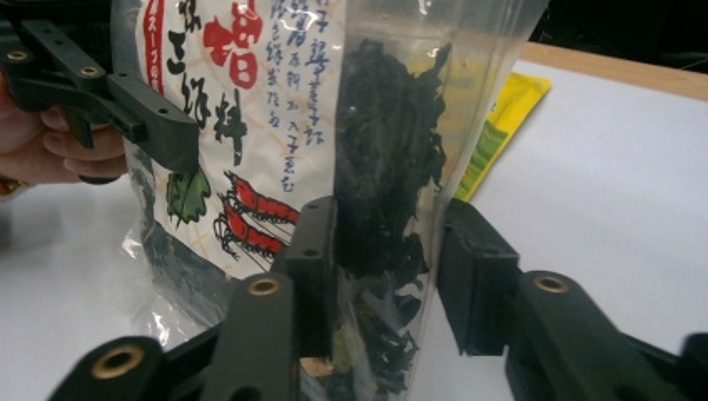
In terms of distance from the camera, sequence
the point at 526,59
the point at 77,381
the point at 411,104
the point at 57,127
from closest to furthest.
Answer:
the point at 77,381, the point at 411,104, the point at 57,127, the point at 526,59

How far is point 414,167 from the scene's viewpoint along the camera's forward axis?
0.092 metres

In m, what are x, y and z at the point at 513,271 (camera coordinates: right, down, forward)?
(0.031, 0.013, 0.069)

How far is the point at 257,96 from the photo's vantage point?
112 millimetres

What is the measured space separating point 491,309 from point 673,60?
1861 mm

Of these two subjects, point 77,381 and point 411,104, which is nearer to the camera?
point 77,381

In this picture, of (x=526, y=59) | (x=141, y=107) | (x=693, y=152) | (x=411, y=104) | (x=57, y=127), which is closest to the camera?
(x=411, y=104)

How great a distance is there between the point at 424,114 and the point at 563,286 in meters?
0.050

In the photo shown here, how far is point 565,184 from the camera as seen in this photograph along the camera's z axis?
0.235m

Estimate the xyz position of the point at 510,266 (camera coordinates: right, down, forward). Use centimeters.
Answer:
(3.0, 1.2, 6.9)

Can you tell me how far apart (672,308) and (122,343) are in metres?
0.216

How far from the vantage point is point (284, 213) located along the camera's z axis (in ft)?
0.379

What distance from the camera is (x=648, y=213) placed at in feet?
0.681

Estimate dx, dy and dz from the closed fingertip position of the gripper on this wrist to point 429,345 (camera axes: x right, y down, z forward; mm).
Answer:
(28, 60, 59)

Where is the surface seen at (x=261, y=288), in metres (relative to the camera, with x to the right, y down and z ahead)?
(-0.018, 0.017, 0.071)

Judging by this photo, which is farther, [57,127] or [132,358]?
[57,127]

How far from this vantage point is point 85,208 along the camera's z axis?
0.298m

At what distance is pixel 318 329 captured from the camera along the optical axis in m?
0.075

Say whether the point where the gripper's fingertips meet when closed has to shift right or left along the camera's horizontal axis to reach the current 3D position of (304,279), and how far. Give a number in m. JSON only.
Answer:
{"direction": "left", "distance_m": 0.019}

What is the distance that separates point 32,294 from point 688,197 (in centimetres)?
41.3

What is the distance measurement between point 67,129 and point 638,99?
395 mm

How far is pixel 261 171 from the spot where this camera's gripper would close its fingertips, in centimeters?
4.5

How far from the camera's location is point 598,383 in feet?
0.149

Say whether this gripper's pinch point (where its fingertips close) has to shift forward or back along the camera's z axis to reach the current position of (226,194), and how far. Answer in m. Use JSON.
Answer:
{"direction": "forward", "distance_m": 0.020}

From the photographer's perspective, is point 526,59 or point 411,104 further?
point 526,59

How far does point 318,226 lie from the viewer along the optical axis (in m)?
0.085
